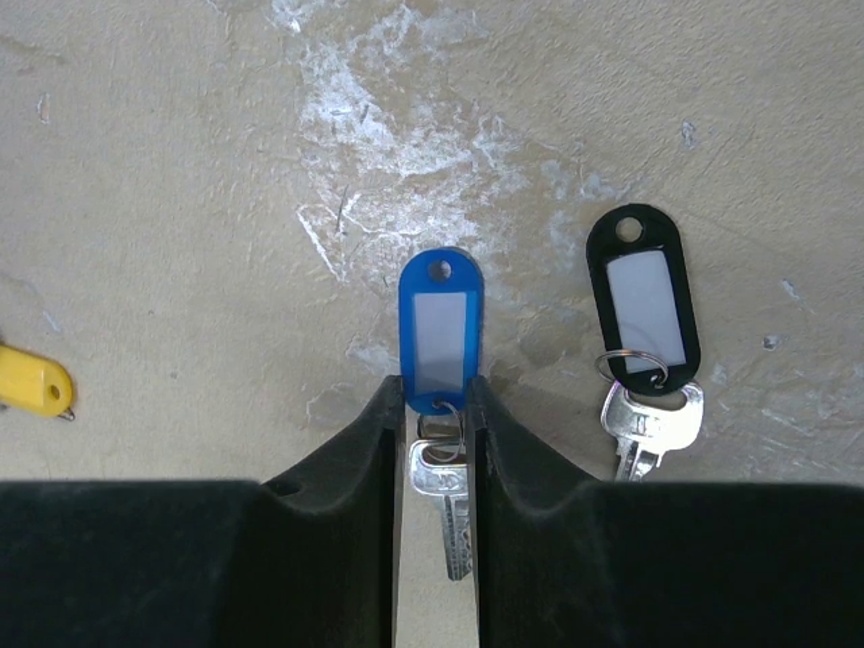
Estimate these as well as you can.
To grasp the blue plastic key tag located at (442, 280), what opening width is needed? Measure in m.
approximately 0.023m
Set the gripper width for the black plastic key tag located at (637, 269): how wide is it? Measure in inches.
approximately 0.9in
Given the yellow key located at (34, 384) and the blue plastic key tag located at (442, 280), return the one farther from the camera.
the yellow key
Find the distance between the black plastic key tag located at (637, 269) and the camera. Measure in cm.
approximately 13.0cm
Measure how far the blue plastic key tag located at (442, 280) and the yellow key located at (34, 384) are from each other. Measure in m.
approximately 0.166m
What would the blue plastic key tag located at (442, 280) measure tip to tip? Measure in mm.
approximately 47mm
